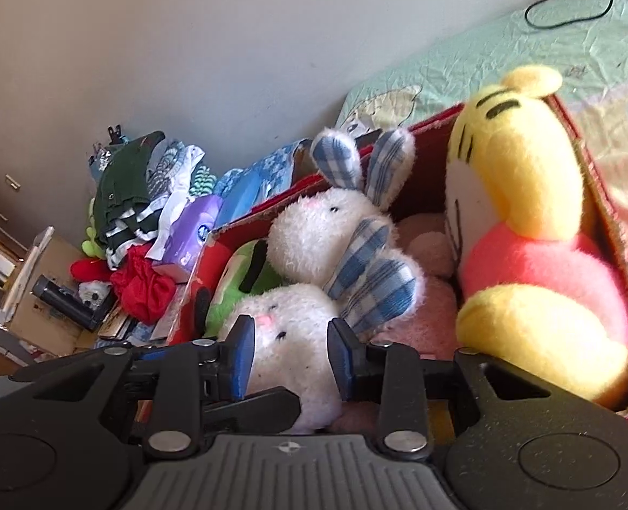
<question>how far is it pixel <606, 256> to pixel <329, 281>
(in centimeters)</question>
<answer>13.7 cm</answer>
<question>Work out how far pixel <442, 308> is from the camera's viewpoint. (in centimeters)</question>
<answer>17.2 cm</answer>
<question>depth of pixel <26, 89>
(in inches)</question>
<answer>34.5 in</answer>
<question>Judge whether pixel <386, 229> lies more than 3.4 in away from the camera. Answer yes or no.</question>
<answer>Yes</answer>
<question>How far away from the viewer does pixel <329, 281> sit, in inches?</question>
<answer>8.4 in</answer>
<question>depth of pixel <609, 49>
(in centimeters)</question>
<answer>30.6 cm</answer>
